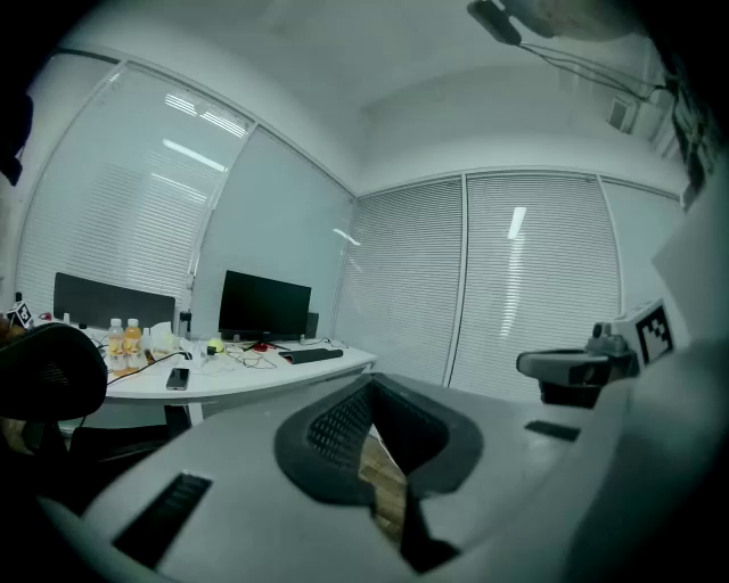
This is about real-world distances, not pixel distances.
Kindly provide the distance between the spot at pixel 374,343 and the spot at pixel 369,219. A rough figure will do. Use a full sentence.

The estimated distance from the spot at pixel 369,219 to the spot at pixel 374,343 is 4 ft.

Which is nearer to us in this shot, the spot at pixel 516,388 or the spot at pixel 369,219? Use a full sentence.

Weighing the spot at pixel 516,388 against the spot at pixel 369,219 for camera distance, the nearer is the spot at pixel 516,388.

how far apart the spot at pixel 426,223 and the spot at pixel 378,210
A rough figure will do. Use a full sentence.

The vector from the spot at pixel 426,223 to the spot at pixel 378,210 has a length of 2 ft.

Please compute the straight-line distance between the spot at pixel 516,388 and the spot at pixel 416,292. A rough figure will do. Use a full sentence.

The actual distance between the spot at pixel 516,388 and the spot at pixel 416,292 is close to 3 ft.

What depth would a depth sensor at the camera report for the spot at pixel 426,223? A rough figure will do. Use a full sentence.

Relative to the camera, the spot at pixel 426,223 sits at a depth of 4 ft.

